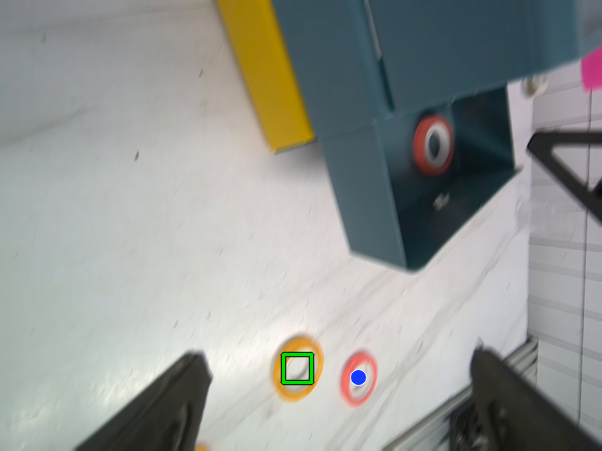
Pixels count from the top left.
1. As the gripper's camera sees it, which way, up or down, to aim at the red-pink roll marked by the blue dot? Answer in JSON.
{"estimate": "down"}
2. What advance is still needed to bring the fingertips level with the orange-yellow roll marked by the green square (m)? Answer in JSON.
{"estimate_m": 0.127}
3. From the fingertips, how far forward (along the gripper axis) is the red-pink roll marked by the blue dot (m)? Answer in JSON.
{"estimate_m": 0.159}
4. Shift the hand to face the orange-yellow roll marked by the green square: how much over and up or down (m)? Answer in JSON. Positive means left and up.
{"left_m": 0.031, "up_m": -0.193}
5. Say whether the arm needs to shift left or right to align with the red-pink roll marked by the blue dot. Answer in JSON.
{"estimate": "right"}
